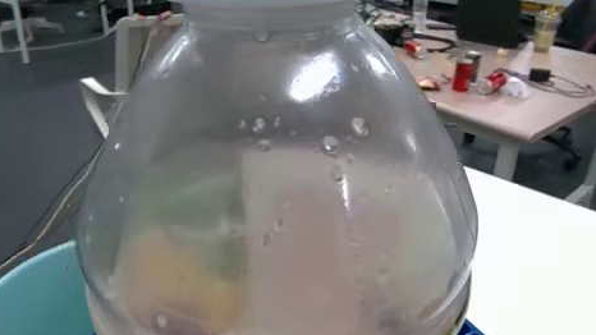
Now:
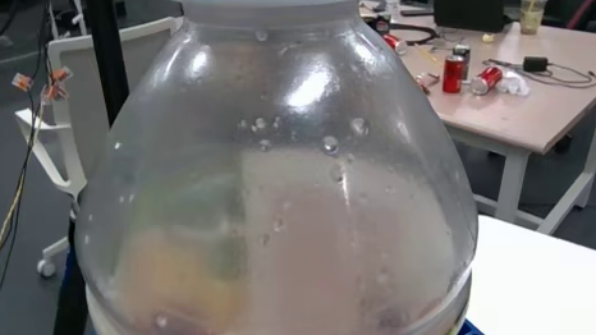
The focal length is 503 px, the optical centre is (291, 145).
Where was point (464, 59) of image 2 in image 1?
[474, 63]
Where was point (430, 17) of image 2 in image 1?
[452, 31]
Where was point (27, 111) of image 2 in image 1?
[90, 79]
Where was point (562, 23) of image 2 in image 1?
[574, 46]
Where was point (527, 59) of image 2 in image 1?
[533, 70]
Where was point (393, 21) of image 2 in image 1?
[417, 31]
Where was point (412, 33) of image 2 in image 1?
[433, 43]
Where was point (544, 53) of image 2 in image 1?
[549, 66]
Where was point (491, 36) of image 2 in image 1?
[506, 51]
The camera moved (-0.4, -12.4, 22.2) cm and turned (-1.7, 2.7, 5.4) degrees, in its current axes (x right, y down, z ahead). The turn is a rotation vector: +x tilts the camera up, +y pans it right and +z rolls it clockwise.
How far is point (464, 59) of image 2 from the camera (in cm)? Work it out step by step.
In image 1: (474, 63)
Lens distortion: small
Without the rotation = (474, 63) rotated by (1.7, -2.7, -5.4) degrees = (440, 33)
Parallax in y = 33 − 59 = -26 px
Pixels from centre = 33 − 145 = -112 px
Depth = (focal length × move down − pixels from centre × move ahead) / parallax = (503 × (-12.4) − (-112) × 22.2) / (-26) = (-6237.2 − (-2486.4)) / (-26) = -3750.8 / (-26) = 144.3 cm
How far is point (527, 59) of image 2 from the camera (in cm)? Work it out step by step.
In image 1: (533, 70)
Lens distortion: small
Without the rotation = (533, 70) rotated by (1.7, -2.7, -5.4) degrees = (497, 35)
Parallax in x = 497 − 527 = -30 px
Pixels from centre = 497 − 291 = 206 px
Depth = (focal length × move right − pixels from centre × move ahead) / parallax = (503 × (-0.4) − 206 × 22.2) / (-30) = (-201.2 − 4573.2) / (-30) = -4774.4 / (-30) = 159.1 cm
